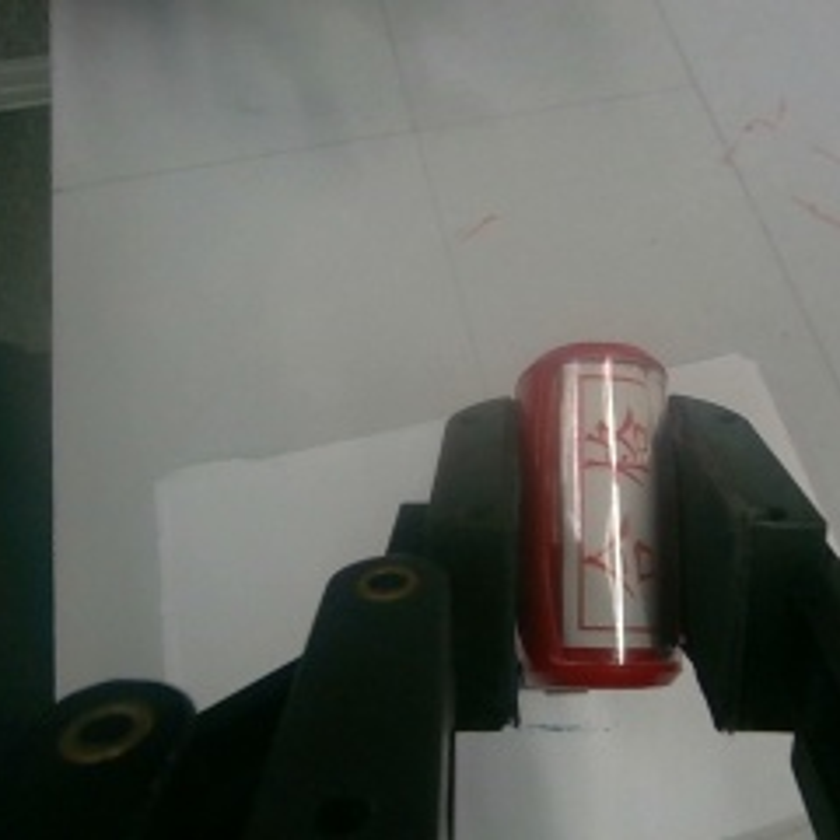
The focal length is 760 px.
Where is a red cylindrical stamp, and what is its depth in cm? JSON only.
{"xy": [589, 393], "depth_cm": 10.1}
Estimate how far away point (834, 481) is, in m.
0.190
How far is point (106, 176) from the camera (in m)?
0.219
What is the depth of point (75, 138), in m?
0.225
